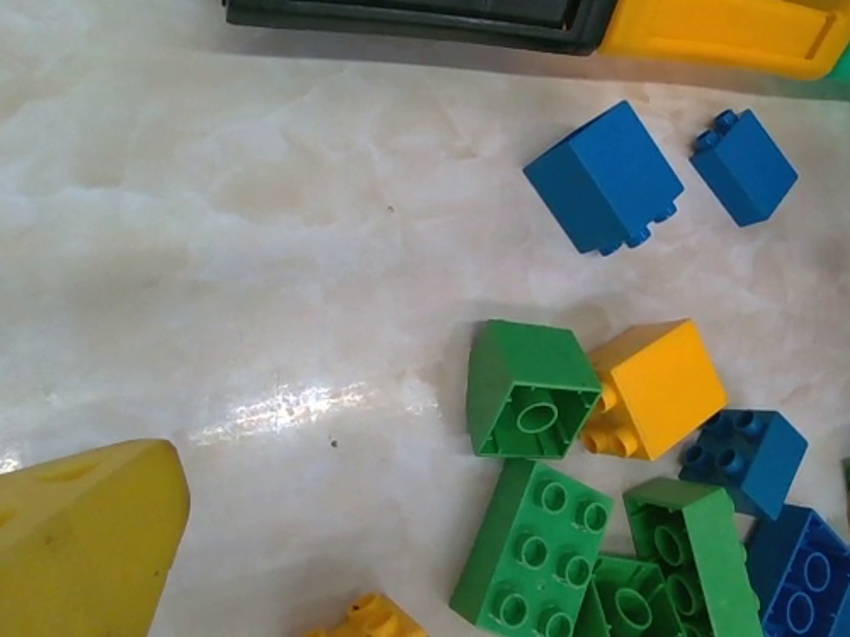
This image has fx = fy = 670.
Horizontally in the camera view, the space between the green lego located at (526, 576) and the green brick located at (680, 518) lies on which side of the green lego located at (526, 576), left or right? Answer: right
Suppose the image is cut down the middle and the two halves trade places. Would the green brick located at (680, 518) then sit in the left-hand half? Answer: yes
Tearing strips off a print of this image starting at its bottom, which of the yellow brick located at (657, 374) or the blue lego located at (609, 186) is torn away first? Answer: the yellow brick
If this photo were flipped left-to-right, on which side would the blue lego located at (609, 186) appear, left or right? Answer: left
